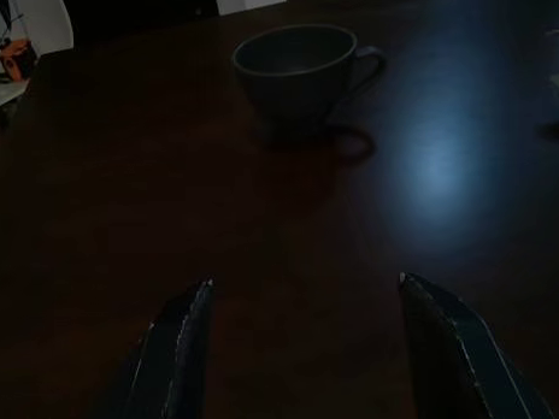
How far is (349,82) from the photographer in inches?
15.15

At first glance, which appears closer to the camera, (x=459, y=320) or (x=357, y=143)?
(x=459, y=320)

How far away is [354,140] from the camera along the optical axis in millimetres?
386

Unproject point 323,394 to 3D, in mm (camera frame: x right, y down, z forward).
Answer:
(20, 85, 221)

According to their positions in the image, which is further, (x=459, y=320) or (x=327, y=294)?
(x=327, y=294)

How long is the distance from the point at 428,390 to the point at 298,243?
0.215 metres

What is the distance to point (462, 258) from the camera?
0.278 m

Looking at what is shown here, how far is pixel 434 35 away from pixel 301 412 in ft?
1.417

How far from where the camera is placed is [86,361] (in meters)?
0.254

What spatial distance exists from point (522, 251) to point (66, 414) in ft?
0.835

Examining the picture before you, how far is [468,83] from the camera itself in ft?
1.419

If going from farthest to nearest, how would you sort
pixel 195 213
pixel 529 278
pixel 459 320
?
1. pixel 195 213
2. pixel 529 278
3. pixel 459 320

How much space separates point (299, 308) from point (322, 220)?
0.246 feet

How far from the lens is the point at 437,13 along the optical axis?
22.08 inches

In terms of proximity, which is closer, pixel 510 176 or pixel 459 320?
pixel 459 320

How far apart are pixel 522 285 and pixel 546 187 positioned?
9.0 cm

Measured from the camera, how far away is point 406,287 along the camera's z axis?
106 millimetres

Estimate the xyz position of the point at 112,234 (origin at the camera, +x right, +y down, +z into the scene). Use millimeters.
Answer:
(-114, 17, 334)

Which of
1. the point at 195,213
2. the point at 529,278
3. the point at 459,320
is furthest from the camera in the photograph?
the point at 195,213

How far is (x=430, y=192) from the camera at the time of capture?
327mm

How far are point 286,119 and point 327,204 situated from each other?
87mm

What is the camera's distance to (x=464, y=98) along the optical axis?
415mm

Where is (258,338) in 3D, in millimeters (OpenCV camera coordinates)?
(-11, 67, 249)
